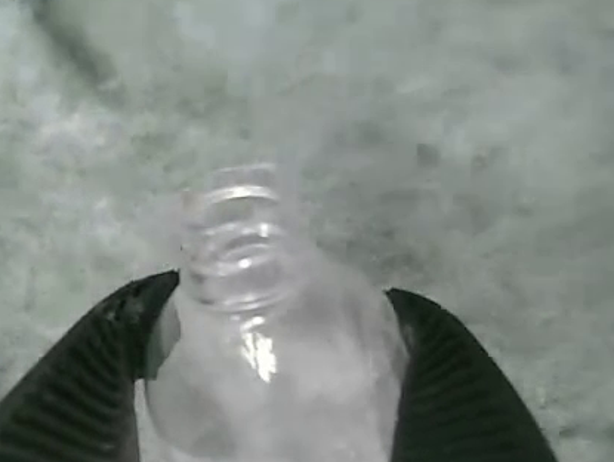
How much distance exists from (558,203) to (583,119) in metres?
0.016

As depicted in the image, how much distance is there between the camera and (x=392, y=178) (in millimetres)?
119

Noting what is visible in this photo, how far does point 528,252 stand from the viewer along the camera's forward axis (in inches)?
4.95

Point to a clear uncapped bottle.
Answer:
(267,376)

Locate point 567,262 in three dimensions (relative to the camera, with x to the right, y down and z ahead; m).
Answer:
(0.048, 0.006, 0.127)

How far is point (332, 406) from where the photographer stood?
11.2 centimetres

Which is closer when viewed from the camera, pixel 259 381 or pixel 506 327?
pixel 259 381

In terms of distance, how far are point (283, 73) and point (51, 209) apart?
0.170 feet

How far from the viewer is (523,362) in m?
0.138

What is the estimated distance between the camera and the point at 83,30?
4.27 inches

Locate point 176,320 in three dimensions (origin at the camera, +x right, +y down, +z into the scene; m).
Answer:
(-0.022, 0.015, 0.114)

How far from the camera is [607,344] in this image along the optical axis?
0.443ft

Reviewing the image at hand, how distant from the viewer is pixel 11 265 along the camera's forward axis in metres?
0.132

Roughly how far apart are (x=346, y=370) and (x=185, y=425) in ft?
0.094

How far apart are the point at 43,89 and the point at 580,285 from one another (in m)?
0.104

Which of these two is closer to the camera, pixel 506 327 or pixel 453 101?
pixel 453 101

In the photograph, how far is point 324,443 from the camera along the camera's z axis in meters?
0.113

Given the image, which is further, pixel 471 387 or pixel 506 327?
pixel 506 327
